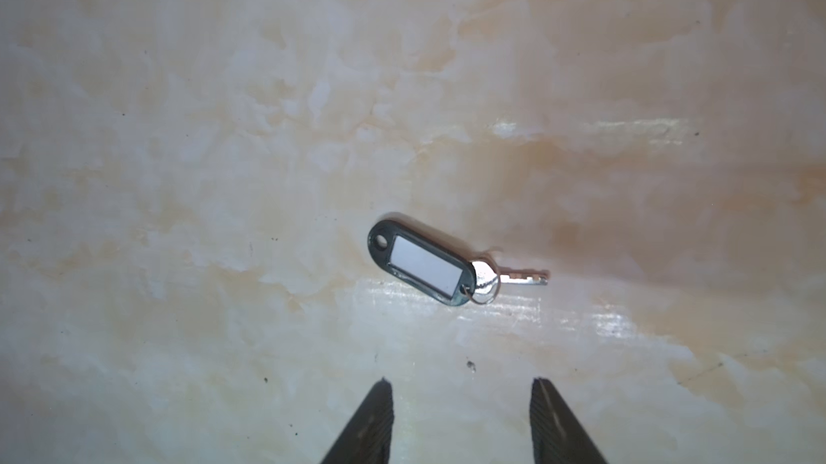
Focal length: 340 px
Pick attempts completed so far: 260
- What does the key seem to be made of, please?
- Silvery metal.
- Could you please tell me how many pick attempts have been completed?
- 260 pick attempts.
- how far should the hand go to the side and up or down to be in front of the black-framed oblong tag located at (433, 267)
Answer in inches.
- Left: 0.4 in, then up: 0.2 in.
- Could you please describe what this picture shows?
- A small metal key attached by a ring to a dark tag with a white label lies on a glossy, mottled beige surface, with two dark gripper tips at the bottom edge.
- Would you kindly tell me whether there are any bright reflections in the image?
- Yes, some shiny glare patches.
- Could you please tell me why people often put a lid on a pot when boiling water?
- A lid keeps heat in, so the water boils faster.
